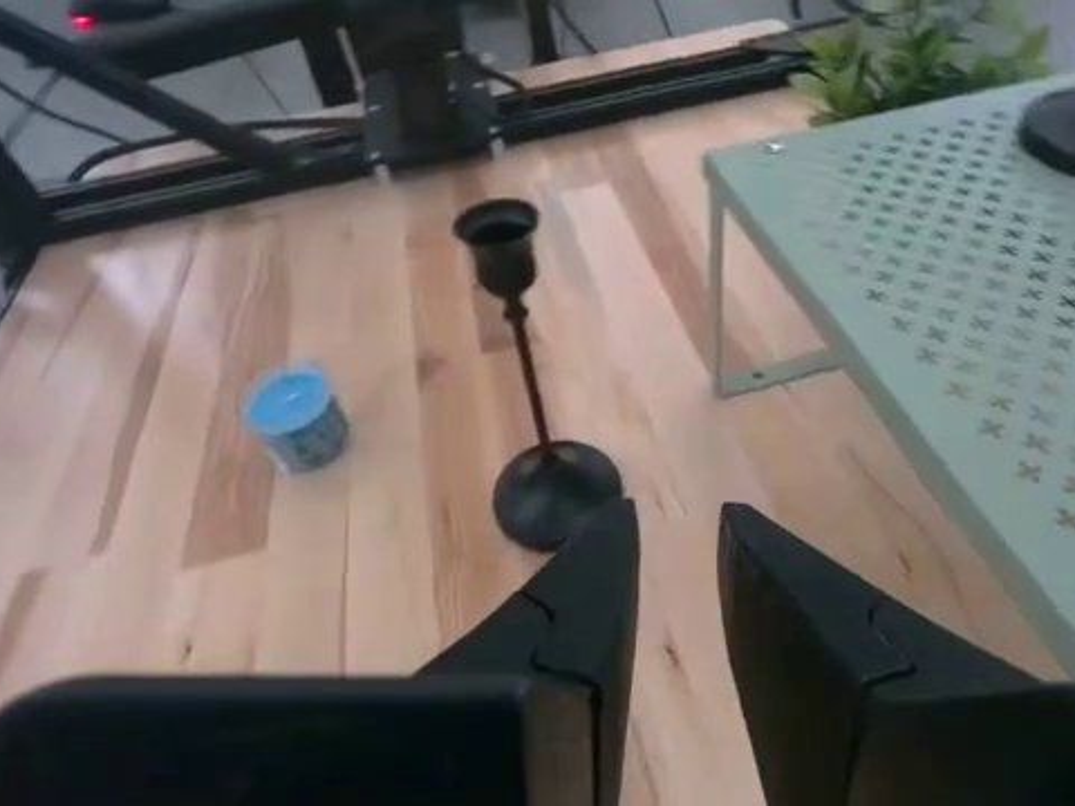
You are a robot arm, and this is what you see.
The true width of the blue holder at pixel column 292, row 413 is 4 cm.
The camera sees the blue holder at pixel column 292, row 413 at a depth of 40 cm.
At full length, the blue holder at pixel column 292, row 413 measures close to 6 cm.
